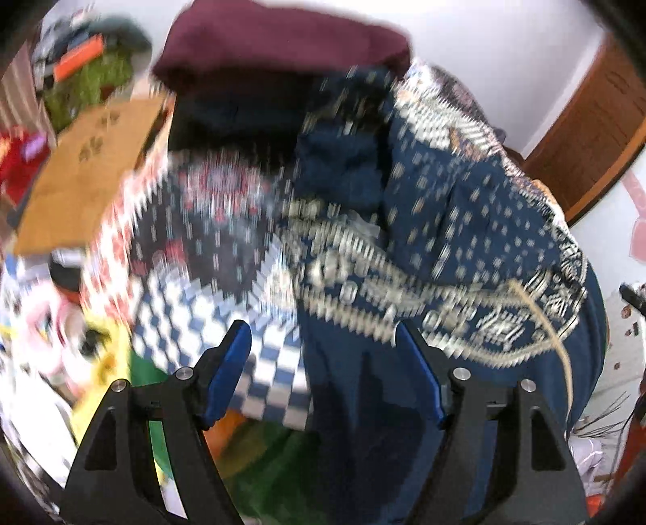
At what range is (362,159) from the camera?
0.814 feet

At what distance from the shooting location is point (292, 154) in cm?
28.5

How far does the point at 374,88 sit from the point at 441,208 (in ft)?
0.480

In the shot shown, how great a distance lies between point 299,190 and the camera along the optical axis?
9.13 inches

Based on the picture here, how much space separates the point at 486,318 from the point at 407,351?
0.440 feet

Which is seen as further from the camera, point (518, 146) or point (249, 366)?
point (518, 146)

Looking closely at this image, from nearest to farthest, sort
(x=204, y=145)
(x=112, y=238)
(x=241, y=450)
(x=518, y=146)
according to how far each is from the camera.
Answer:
(x=241, y=450)
(x=112, y=238)
(x=204, y=145)
(x=518, y=146)

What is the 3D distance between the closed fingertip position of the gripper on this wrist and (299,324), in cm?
6.0

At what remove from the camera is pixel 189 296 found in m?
0.174

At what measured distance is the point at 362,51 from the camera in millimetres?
180

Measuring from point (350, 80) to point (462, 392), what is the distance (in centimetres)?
25.9

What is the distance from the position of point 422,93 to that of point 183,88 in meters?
0.563

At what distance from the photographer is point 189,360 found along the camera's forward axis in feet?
0.492

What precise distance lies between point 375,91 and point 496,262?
219mm

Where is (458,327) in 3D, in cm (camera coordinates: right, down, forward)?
(10.8, 5.3, 17.2)

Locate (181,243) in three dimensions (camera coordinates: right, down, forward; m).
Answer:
(-0.123, -0.015, 0.189)

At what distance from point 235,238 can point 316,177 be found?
3.72 inches

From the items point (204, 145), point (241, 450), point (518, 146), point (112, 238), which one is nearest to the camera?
point (241, 450)

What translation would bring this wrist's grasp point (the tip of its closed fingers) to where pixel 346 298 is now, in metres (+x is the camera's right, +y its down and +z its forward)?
(0.018, -0.006, 0.057)

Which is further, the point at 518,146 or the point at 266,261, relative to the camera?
the point at 518,146

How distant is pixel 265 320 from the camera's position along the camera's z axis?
0.188 metres

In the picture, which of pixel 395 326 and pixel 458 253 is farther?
pixel 458 253

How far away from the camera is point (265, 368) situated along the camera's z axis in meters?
0.164

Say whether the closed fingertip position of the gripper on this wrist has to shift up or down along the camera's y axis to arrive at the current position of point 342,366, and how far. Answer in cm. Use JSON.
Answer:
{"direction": "down", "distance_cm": 3.8}

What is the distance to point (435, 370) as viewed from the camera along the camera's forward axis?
7.5 cm

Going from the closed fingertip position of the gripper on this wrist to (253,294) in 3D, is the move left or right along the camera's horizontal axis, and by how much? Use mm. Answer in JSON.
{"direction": "left", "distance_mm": 58}

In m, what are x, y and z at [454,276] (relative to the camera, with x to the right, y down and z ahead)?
(0.115, 0.014, 0.197)
